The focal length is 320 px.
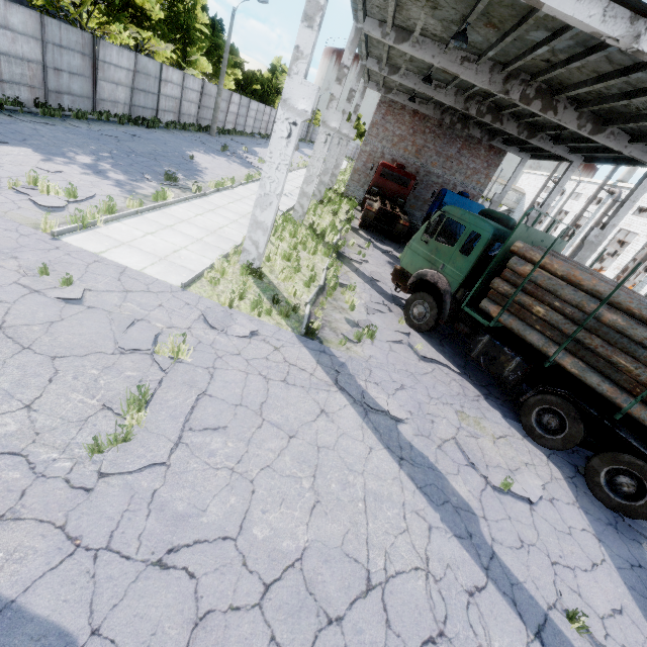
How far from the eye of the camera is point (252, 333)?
23.3 ft

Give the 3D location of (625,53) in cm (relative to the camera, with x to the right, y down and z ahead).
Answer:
(783, -701, 839)

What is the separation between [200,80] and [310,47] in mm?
26330

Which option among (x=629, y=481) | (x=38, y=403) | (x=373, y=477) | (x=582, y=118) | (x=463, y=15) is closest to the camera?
(x=38, y=403)

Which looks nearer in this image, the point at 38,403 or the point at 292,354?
the point at 38,403

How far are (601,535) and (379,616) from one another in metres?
5.03

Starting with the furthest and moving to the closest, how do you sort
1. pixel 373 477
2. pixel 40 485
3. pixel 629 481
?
pixel 629 481 → pixel 373 477 → pixel 40 485

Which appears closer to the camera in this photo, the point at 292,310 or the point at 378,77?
the point at 292,310

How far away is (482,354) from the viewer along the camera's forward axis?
27.3 feet

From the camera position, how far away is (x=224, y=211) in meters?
13.1

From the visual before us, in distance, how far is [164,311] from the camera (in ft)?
21.7

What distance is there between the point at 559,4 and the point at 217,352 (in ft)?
30.9

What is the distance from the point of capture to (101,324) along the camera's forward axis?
571 centimetres

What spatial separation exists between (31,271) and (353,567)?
7398 millimetres

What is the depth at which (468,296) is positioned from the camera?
8531 millimetres

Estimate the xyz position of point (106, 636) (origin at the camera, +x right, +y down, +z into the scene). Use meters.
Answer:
(-1.87, 2.69, 2.79)

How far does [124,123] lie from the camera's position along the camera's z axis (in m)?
19.8

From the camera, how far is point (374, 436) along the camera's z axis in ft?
19.3

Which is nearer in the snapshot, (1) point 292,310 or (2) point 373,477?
(2) point 373,477

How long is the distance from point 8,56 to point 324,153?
13546 mm

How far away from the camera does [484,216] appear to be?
9438 mm

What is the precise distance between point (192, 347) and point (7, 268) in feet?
12.9

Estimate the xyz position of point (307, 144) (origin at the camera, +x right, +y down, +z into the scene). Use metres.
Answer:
(-3.38, -38.76, 69.88)
